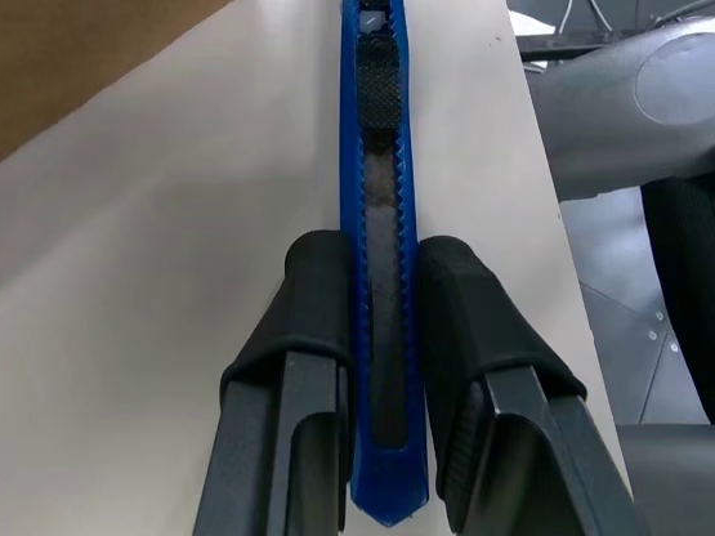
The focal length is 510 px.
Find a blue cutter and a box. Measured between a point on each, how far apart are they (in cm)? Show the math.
Blue cutter: at (390, 490), depth ~ 8.1 cm
Box: at (53, 7), depth ~ 9.1 cm
Difference across the image ~ 10.2 cm
Depth difference = 9.1 - 8.1 = 1.0 cm
Total distance = sqrt(difference across the image**2 + depth difference**2) = sqrt(10.2**2 + 1.0**2) = 10.2 cm
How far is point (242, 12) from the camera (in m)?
0.14
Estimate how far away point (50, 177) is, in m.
0.12
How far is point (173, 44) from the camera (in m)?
0.13
